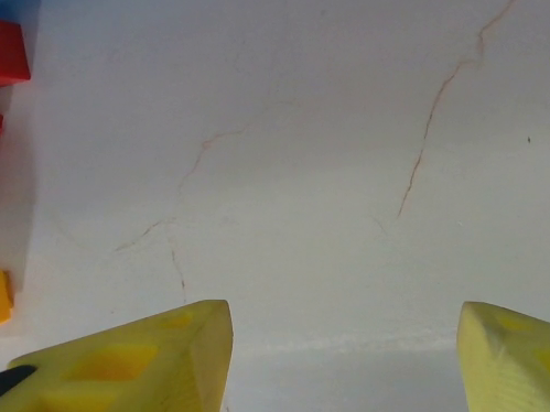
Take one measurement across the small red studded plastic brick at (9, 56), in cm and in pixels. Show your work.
Physical size ~ 3.4 cm
Edge pixels: (9, 22), (9, 84)
Size in pixels = 84 - 22 = 62 px
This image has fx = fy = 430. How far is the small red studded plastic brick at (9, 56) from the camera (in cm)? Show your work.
Depth = focal length * physical size / size in pixels = 430 * 3.4 / 62 = 23.6 cm
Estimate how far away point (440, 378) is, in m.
0.201
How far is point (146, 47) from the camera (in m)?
0.222
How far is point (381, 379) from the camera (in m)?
0.208
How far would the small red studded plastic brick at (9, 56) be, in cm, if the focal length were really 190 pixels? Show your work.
Depth = focal length * physical size / size in pixels = 190 * 3.4 / 62 = 10.4 cm
